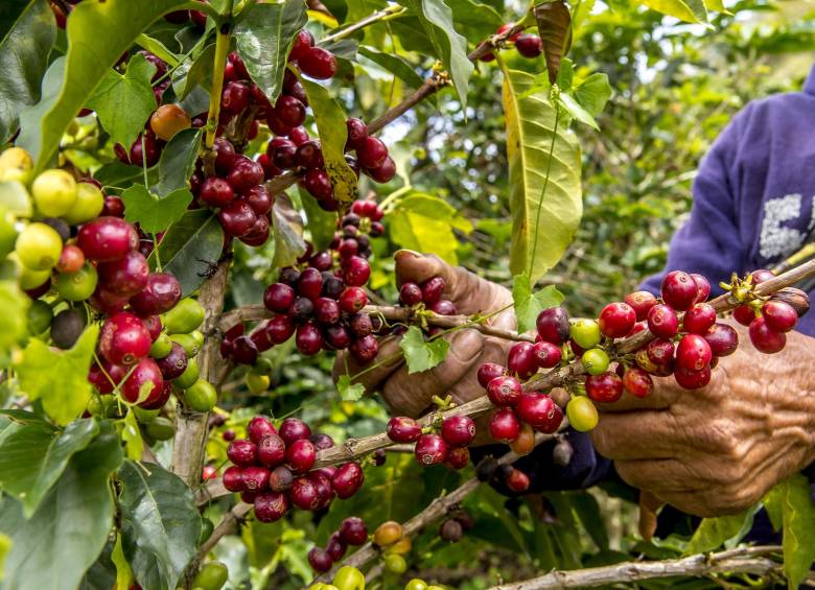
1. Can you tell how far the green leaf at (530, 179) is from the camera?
The distance between the lens and the green leaf at (530, 179) is 50.9 cm.
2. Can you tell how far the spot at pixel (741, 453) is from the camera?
The distance between the lens and the spot at pixel (741, 453) is 48.5 cm.
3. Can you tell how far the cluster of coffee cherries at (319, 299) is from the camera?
The distance between the lens and the cluster of coffee cherries at (319, 299) is 47.0 cm.
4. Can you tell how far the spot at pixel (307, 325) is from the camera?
The distance between the lens and the spot at pixel (307, 325) is 47.6 cm.
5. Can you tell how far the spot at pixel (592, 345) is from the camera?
The distance between the lens and the spot at pixel (592, 345) is 42.2 cm.
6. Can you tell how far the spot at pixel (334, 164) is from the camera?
The distance between the lens and the spot at pixel (334, 164) is 43.9 cm.
